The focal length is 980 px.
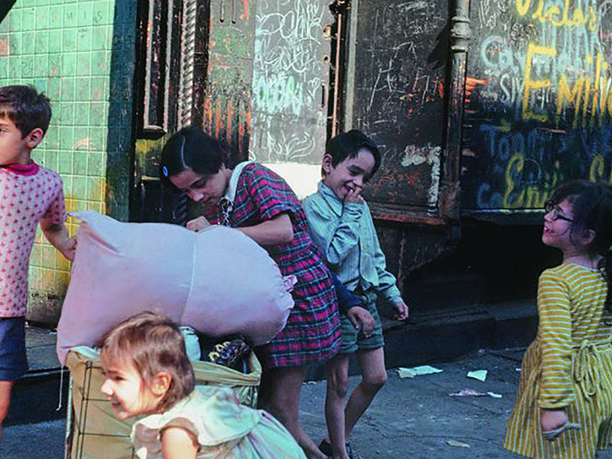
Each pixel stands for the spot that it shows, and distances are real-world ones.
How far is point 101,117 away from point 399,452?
2.75 meters

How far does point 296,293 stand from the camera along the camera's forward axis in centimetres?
391

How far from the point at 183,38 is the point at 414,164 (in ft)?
7.00

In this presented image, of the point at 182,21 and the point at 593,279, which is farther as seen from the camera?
the point at 182,21

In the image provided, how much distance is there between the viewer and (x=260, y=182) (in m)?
3.71

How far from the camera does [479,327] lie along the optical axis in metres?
7.70

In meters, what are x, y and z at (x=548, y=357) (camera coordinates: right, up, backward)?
(0.84, -0.45, -3.40)

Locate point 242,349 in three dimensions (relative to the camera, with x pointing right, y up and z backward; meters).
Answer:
(-0.20, -0.39, -3.15)

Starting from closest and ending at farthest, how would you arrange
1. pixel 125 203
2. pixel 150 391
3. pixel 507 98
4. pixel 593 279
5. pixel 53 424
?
pixel 150 391
pixel 593 279
pixel 53 424
pixel 125 203
pixel 507 98

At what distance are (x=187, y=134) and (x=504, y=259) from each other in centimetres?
525

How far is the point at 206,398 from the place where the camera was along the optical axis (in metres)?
2.74

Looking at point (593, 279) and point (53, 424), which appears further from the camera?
point (53, 424)

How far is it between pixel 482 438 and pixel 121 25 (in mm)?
3232

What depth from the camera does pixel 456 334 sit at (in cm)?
748

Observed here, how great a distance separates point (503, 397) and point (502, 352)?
1.36m

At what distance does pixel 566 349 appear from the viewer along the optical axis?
11.2ft

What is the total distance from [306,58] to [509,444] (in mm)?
3823

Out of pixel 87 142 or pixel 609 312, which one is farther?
pixel 87 142

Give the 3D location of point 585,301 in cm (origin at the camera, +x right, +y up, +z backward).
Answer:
(100, -26, -350)

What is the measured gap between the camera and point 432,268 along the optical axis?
7517mm

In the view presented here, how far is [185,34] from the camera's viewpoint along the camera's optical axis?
552 centimetres

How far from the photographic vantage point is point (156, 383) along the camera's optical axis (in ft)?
8.68

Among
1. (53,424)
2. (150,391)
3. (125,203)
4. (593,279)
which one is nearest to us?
(150,391)
